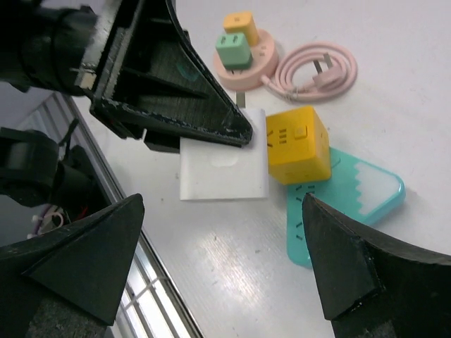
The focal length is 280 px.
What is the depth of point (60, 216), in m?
0.442
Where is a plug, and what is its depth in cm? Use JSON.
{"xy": [334, 73], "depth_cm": 34.7}
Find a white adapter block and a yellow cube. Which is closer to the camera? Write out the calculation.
White adapter block: at (216, 172), depth ≈ 16.2 cm
Yellow cube: at (298, 136), depth ≈ 26.5 cm
Compare the depths: 16.2 < 26.5
Closer: white adapter block
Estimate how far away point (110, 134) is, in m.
0.501
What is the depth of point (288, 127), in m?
0.277
